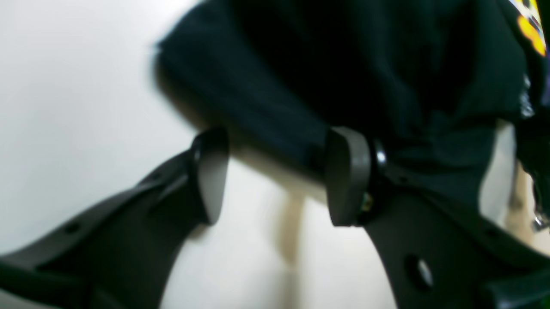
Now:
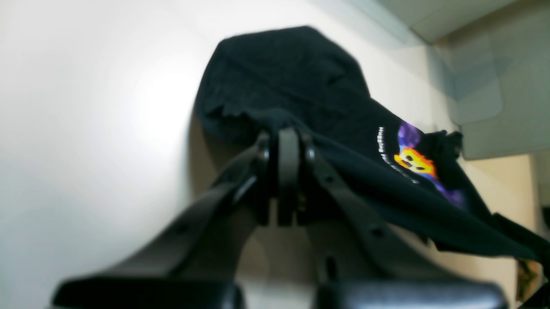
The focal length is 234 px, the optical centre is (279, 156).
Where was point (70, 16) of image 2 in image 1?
out of view
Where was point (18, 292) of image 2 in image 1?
out of view
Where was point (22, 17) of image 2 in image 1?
out of view
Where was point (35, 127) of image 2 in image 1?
out of view
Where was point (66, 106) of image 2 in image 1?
out of view
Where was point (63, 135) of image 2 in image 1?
out of view
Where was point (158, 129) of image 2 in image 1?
out of view
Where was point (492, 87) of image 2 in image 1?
out of view
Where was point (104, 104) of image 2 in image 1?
out of view
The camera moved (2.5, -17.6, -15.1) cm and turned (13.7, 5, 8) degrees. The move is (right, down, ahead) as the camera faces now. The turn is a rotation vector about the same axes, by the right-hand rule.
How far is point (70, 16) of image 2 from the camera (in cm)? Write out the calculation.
In image 1: out of view, so can't triangulate
Depth ≈ 22.9 cm
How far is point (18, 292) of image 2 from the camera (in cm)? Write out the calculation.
In image 1: out of view, so can't triangulate
Depth ≈ 18.0 cm
